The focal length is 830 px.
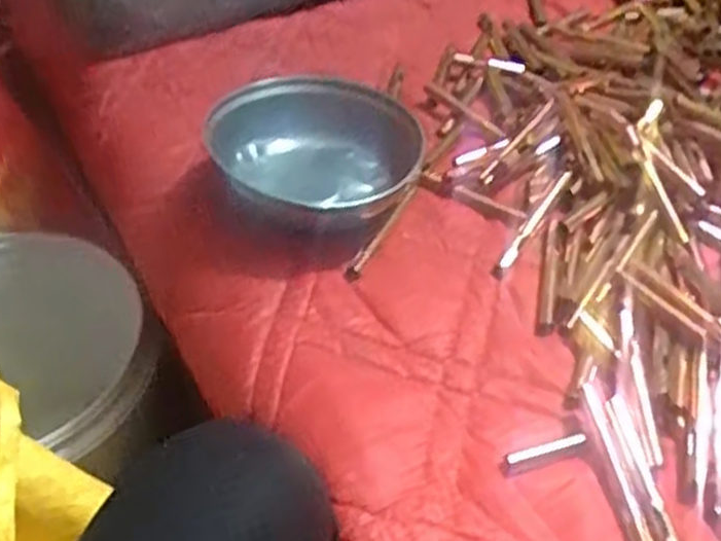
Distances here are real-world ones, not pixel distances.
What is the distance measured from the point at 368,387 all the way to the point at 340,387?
15 mm

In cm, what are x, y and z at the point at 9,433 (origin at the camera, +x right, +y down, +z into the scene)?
(-21.2, 9.8, 49.3)

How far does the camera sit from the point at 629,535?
0.398 m

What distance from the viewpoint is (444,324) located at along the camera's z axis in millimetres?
493

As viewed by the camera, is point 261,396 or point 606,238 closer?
point 261,396

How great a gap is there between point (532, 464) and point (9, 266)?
60.8 centimetres

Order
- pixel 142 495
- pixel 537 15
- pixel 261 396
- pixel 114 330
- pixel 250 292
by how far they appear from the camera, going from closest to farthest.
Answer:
pixel 142 495 < pixel 261 396 < pixel 250 292 < pixel 537 15 < pixel 114 330

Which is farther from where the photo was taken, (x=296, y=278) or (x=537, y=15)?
(x=537, y=15)

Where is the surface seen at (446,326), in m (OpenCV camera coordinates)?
(0.051, 0.033, 0.493)

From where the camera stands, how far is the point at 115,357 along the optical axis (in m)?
0.905

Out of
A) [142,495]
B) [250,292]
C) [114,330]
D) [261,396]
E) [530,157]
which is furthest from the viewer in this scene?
[114,330]

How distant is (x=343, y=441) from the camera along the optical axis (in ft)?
1.395

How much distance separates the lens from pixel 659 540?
39.3 cm

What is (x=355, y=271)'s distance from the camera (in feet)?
1.706

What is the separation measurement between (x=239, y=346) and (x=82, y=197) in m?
0.650

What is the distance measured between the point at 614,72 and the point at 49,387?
2.198 feet

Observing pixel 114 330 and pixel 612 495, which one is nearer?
pixel 612 495

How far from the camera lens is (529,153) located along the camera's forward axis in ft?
1.900

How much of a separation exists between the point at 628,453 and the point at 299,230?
0.226 m

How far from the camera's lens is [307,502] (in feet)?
1.297

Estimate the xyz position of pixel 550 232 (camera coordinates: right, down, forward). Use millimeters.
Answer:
(122, -24, 537)

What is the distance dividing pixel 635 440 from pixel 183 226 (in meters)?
0.344

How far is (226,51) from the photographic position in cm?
77.4
